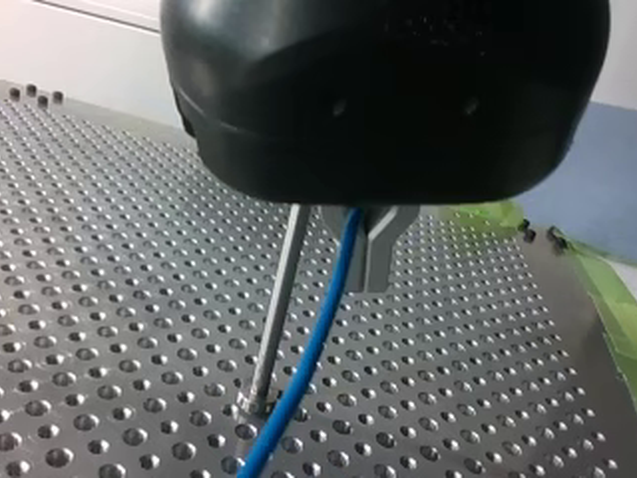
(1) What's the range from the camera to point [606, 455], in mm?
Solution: I'd estimate 294 mm.
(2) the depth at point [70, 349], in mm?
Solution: Depth: 273 mm.
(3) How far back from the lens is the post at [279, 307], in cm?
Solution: Roughly 24.6 cm.
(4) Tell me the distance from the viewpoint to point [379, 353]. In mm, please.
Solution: About 330 mm from the camera.
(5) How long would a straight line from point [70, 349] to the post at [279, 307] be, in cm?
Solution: Roughly 10.2 cm.
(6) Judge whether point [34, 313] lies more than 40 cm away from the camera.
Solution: no
